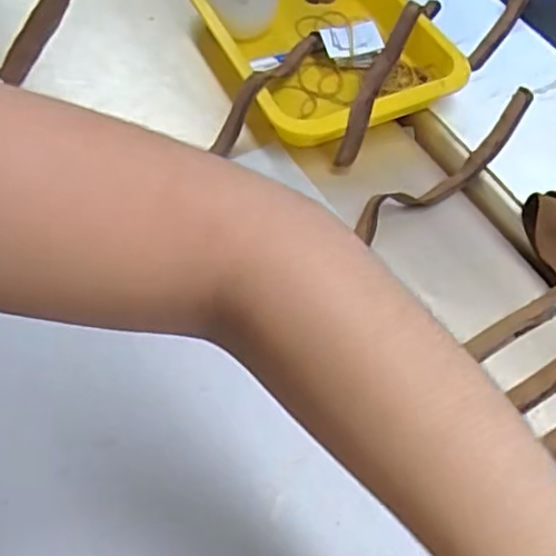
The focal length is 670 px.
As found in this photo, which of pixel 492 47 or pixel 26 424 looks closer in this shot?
pixel 26 424

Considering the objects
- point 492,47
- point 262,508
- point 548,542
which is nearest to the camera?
point 548,542

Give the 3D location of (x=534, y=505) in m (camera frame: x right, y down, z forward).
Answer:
(0.084, 0.074, 0.223)

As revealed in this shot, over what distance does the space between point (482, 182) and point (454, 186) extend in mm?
25

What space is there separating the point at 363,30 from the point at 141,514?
464 mm

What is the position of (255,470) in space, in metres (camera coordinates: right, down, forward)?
(-0.014, 0.121, 0.427)

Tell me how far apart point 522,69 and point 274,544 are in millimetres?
509

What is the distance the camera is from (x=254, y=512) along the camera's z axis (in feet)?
1.361

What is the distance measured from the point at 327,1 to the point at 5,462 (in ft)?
1.790

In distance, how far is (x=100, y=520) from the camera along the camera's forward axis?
0.404m

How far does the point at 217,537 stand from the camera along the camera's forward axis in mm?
407

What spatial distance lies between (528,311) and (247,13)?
1.206 ft

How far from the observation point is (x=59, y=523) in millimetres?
400

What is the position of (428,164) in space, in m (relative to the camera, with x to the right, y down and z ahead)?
(0.134, -0.102, 0.594)

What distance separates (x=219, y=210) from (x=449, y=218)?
37.6 cm

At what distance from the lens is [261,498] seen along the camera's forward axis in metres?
0.419

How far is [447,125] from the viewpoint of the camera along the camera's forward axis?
0.618 meters

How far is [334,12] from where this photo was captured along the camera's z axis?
69.3 centimetres

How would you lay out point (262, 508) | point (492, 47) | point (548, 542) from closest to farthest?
point (548, 542) → point (262, 508) → point (492, 47)

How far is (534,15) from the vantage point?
27.23 inches

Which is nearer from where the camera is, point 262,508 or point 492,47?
point 262,508

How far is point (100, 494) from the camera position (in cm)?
41.2
